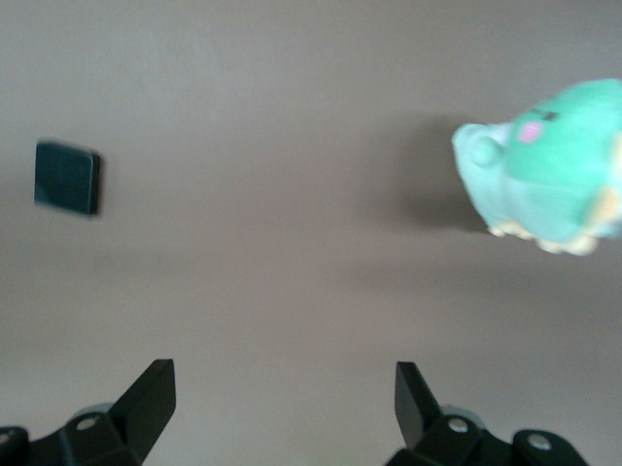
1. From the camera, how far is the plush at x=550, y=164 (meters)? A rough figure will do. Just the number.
0.29
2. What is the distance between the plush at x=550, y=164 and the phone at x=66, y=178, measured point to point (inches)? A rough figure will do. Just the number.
20
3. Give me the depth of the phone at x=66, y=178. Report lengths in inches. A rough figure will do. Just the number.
18
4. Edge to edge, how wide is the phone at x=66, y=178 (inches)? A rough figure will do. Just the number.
3
